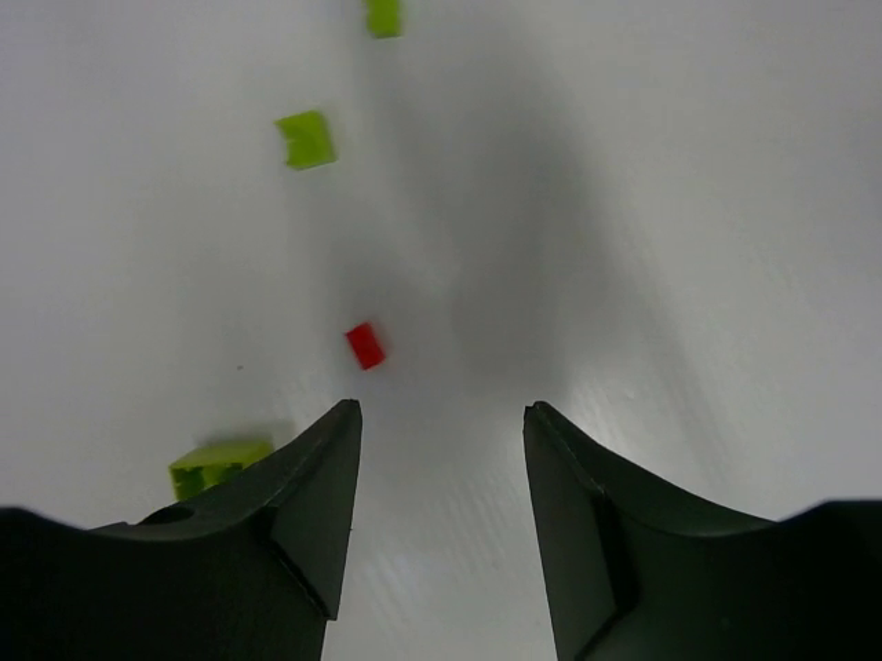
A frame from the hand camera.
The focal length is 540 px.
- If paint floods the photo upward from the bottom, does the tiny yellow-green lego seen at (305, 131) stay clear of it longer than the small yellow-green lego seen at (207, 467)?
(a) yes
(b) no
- a
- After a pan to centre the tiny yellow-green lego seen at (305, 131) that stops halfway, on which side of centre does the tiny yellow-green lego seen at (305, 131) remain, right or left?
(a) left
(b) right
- a
